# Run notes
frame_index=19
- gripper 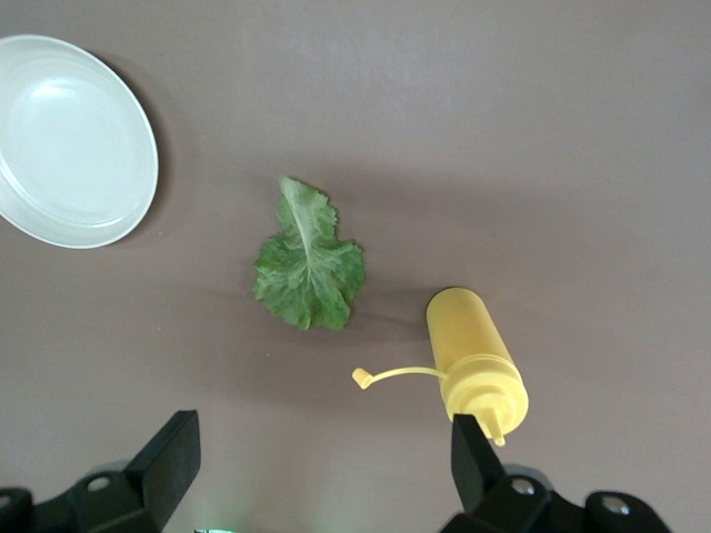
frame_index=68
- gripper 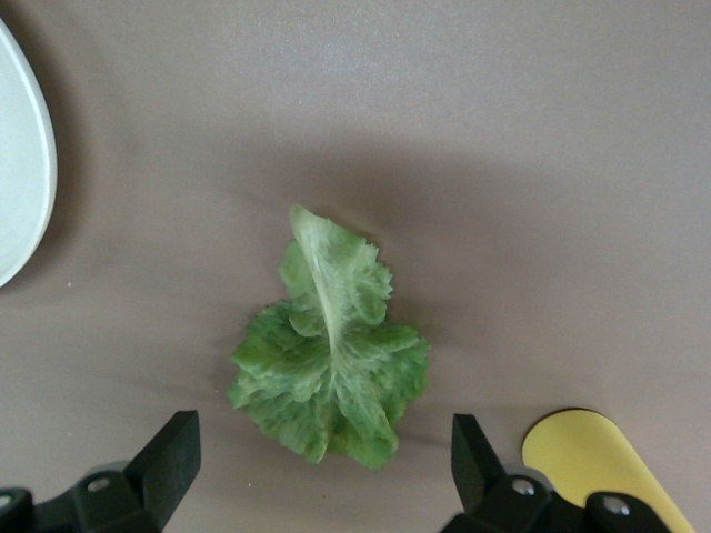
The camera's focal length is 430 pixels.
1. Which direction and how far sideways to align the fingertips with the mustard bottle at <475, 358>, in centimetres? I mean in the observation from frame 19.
10.0 cm right.
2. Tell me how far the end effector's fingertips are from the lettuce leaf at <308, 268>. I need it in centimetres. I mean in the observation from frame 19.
29.5 cm.
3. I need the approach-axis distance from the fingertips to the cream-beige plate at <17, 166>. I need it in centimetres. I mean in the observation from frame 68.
7.9 cm.
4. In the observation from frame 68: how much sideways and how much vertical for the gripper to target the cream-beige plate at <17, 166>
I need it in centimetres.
17.2 cm left, then 10.6 cm up.
